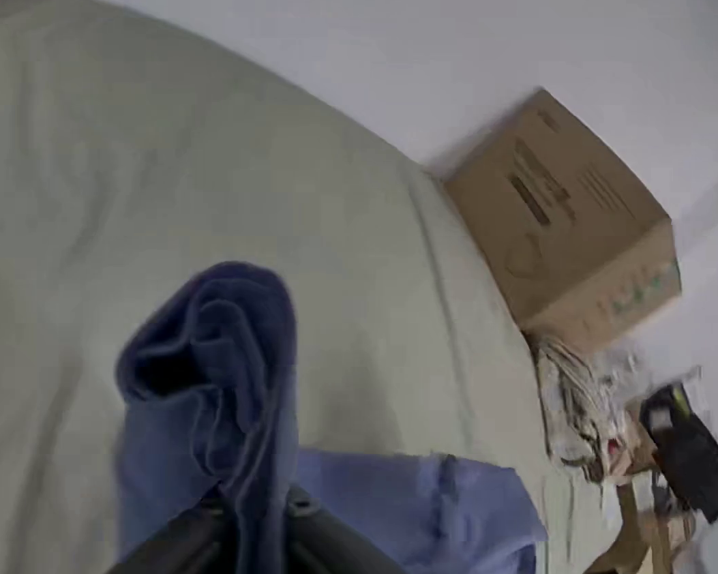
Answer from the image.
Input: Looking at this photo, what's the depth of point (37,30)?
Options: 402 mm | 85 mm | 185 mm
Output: 402 mm
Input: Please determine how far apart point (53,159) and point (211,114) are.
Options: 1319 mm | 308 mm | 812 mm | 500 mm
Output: 308 mm
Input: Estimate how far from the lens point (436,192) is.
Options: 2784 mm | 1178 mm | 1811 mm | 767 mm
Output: 1178 mm
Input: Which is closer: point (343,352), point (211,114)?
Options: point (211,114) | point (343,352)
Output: point (343,352)
